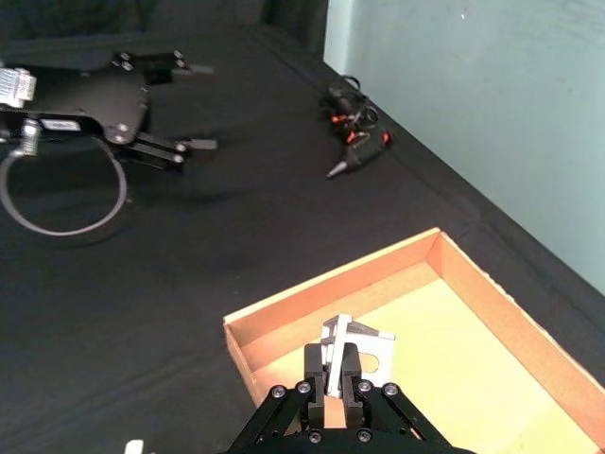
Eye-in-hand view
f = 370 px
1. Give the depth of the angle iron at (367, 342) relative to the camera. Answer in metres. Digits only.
0.15
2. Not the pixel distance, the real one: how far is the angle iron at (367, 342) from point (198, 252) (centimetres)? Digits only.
22
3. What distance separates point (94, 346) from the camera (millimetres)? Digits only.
265
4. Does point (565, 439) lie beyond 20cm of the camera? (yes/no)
Yes.
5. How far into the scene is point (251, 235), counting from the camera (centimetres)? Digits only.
35
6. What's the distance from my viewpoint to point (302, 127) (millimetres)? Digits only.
489
